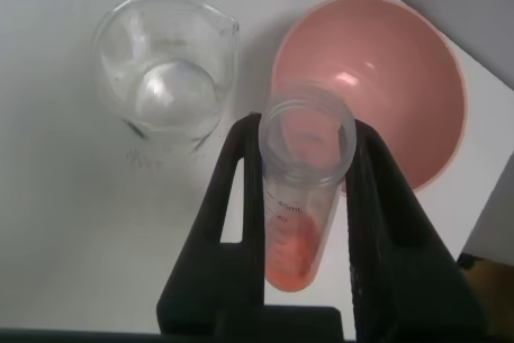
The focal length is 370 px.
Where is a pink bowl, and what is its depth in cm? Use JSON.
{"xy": [362, 45], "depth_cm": 30.4}
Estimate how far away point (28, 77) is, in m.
0.279
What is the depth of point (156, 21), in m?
0.214
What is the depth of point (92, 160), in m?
0.282
